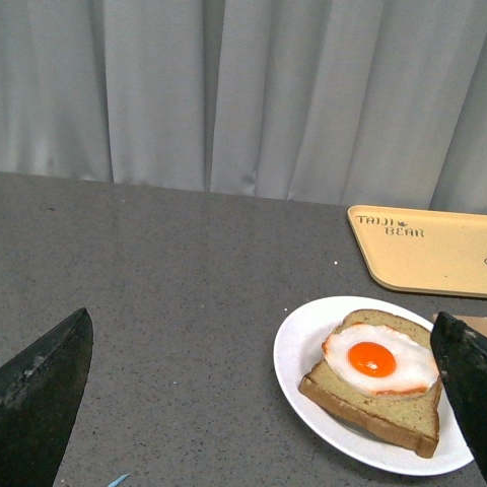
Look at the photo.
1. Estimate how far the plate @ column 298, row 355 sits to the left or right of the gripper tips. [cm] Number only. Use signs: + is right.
+6.8
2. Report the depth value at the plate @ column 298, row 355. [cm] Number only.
41.0
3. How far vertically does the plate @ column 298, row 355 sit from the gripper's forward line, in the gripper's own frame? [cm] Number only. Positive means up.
-23.1
